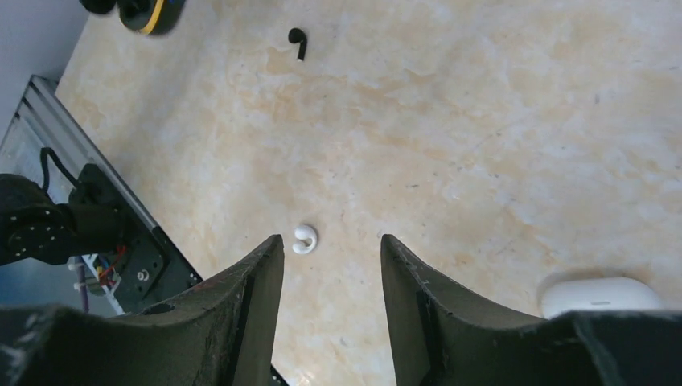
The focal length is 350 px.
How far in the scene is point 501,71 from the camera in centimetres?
27.1

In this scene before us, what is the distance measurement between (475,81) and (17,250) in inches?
17.54

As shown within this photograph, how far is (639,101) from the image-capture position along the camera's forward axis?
235 millimetres

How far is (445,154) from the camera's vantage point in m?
0.287

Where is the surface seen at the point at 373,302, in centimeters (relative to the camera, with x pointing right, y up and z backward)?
(2.9, -9.6, -31.0)

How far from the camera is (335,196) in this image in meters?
0.327

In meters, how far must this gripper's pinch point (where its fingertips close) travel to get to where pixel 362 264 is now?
0.173

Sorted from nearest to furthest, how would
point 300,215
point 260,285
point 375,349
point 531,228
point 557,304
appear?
point 260,285 < point 557,304 < point 531,228 < point 375,349 < point 300,215

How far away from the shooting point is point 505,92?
0.270m

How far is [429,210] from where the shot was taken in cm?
29.2

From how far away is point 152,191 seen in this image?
16.90 inches

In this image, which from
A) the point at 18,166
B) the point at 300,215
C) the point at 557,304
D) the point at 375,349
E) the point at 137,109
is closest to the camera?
the point at 557,304

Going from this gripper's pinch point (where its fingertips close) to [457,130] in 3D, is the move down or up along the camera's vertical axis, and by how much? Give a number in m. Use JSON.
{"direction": "up", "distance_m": 0.073}

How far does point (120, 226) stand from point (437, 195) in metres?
0.382

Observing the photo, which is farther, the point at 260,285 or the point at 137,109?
the point at 137,109

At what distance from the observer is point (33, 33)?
1.677 feet

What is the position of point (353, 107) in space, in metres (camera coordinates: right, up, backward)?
(0.011, 0.081, -0.322)

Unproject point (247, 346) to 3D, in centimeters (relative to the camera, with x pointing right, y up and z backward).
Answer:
(-2.4, -3.8, -8.7)

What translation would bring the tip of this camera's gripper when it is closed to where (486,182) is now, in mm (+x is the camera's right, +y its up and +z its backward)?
(119, 30, -125)

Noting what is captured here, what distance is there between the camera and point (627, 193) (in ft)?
0.778

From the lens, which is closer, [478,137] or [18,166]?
[478,137]

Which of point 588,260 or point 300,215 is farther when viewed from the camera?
point 300,215

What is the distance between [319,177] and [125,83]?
31.8 cm

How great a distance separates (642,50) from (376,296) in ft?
0.879

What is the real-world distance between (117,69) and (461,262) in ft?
1.617

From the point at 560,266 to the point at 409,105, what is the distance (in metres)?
0.171

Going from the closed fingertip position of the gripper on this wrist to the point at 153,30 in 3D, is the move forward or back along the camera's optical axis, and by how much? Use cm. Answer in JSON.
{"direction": "forward", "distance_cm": 5.4}
